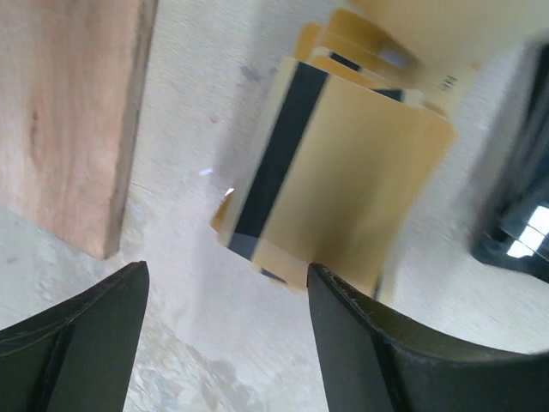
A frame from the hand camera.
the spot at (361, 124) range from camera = 0.13 metres.
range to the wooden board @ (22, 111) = 0.20 metres.
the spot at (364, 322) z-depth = 0.09 metres.
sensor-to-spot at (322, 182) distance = 0.14 metres.
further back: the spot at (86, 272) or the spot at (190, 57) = The spot at (86, 272).
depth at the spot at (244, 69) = 0.16 metres.
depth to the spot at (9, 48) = 0.19 metres.
